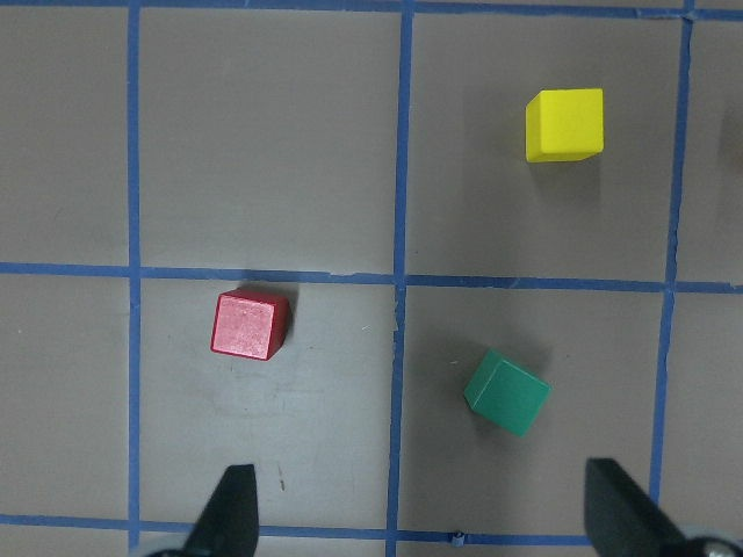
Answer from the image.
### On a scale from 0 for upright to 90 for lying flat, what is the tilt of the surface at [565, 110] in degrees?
Around 88°.

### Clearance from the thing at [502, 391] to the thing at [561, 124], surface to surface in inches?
Around 6.4 inches.

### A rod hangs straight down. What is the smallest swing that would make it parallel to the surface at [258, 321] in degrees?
Around 87°.

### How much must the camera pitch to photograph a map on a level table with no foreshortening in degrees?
Around 6°.

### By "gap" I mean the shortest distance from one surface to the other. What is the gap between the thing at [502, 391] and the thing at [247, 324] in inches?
Around 6.4 inches.

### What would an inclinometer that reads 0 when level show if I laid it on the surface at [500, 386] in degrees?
Around 4°.

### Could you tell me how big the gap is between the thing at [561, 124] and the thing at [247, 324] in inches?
Around 9.3 inches.

